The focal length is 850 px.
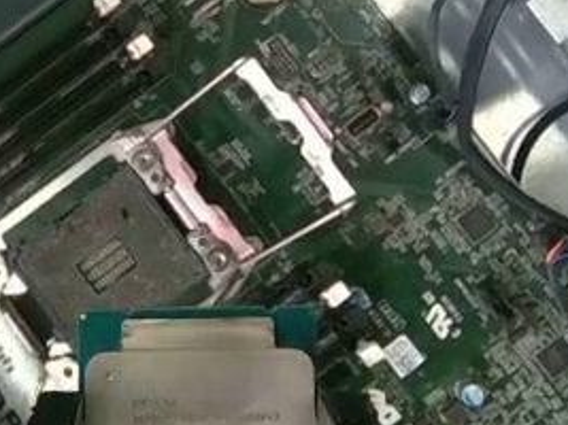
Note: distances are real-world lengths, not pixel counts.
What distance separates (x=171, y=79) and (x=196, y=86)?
0.033 ft

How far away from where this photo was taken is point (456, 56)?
1.136 ft

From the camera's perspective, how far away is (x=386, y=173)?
333 mm

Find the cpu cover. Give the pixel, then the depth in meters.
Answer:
[264,141], 0.326 meters

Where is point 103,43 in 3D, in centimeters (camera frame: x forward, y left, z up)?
(30.9, 6.8, 6.4)

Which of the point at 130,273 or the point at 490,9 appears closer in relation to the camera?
the point at 490,9

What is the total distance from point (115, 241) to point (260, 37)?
9.6cm

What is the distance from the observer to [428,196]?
0.336 metres

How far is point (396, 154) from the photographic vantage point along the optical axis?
0.333m

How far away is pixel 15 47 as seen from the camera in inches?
12.21

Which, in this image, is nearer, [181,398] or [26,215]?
[181,398]

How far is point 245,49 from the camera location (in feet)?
1.060

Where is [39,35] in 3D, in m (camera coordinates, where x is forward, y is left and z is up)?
(0.311, 0.094, 0.068)

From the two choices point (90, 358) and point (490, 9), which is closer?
point (90, 358)

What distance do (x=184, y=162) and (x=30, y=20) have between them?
0.080 meters

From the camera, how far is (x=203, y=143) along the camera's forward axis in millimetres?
323

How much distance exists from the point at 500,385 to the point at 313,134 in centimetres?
11.8

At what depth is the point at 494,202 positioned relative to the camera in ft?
1.114
